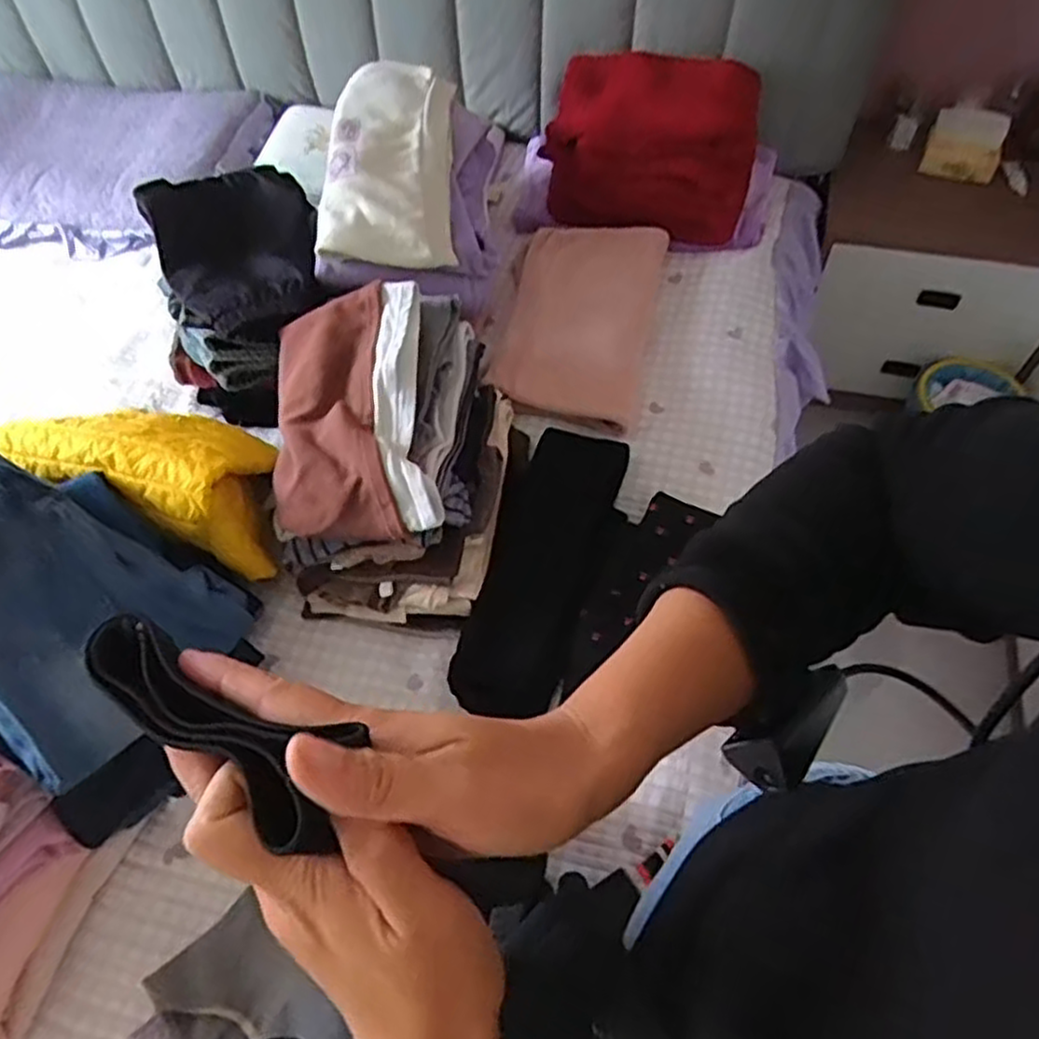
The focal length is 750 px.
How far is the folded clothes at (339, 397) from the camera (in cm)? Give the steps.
Opposite edges: (340, 296), (363, 542)
True size ≈ 31.3 cm
Size in the image = √((363 − 340)² + (542 − 296)²) = 247 px
Depth = focal length × true size / size in the image = 750 × 31.3 / 247 = 95.0 cm
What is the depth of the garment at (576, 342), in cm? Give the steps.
Opposite edges: (580, 228), (580, 424)
True size ≈ 31.0 cm
Size in the image = 424 − 228 = 196 px
Depth = focal length × true size / size in the image = 750 × 31.0 / 196 = 118.6 cm
